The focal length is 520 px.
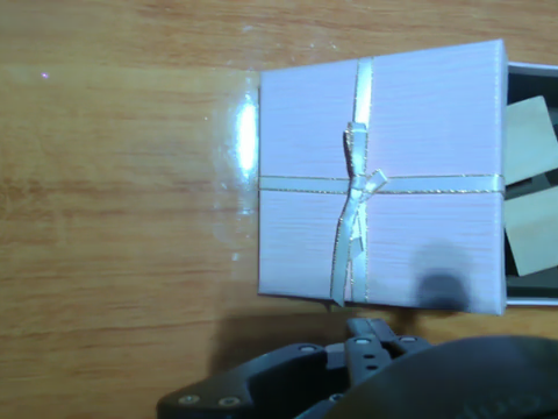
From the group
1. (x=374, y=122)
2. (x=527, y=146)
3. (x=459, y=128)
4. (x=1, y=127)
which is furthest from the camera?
(x=1, y=127)

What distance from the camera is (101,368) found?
1.234ft

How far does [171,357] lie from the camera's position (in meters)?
0.38

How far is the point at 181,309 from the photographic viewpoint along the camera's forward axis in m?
0.38

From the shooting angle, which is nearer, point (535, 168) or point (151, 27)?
point (535, 168)

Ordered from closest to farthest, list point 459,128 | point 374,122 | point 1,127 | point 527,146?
point 459,128, point 374,122, point 527,146, point 1,127

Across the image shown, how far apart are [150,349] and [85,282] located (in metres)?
0.07

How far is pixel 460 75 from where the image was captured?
297mm

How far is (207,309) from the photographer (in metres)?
0.38

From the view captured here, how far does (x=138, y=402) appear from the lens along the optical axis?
0.38 meters

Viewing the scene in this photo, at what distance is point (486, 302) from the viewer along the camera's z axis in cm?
29.0

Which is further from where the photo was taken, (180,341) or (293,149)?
(180,341)

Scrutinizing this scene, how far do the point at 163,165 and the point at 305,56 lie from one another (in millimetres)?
131

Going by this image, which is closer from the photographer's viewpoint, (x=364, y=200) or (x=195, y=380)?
(x=364, y=200)

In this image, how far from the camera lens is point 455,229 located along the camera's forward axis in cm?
29.8

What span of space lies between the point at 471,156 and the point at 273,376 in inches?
8.45

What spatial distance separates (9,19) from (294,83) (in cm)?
21.2

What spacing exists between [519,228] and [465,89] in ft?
0.34

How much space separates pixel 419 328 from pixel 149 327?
197mm

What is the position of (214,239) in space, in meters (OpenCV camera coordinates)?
(-0.047, 0.022, 0.382)

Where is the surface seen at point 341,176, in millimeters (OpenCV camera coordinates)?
(39, -21, 329)

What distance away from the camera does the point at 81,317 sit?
0.38 metres

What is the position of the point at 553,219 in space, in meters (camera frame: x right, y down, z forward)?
(0.178, 0.006, 0.344)
